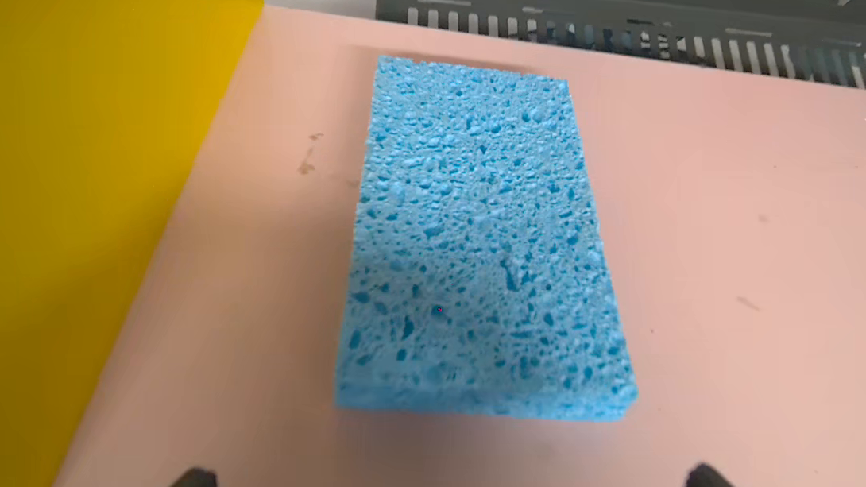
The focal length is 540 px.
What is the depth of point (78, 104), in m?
0.117
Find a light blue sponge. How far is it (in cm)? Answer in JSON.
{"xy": [481, 248], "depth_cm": 15.4}
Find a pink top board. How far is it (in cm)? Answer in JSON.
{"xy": [843, 256], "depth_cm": 19.5}
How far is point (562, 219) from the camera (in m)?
0.165
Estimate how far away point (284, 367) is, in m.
0.140
